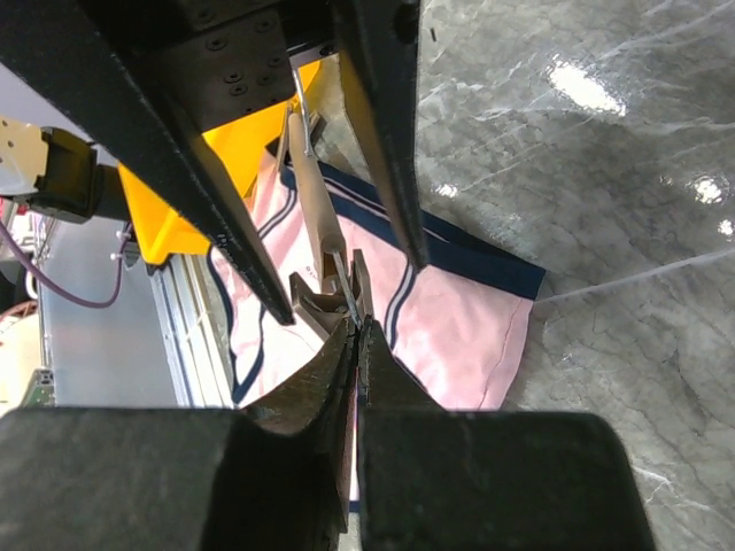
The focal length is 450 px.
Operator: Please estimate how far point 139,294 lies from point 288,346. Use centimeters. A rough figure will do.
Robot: Approximately 31 cm.
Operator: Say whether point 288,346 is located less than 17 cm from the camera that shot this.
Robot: No.
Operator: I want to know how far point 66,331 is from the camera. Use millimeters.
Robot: Approximately 766 mm.
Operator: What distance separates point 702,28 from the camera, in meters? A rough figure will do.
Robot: Approximately 0.19 m.
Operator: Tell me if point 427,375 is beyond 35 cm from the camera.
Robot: No.
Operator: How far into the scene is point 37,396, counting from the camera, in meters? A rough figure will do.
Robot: Approximately 0.79 m.
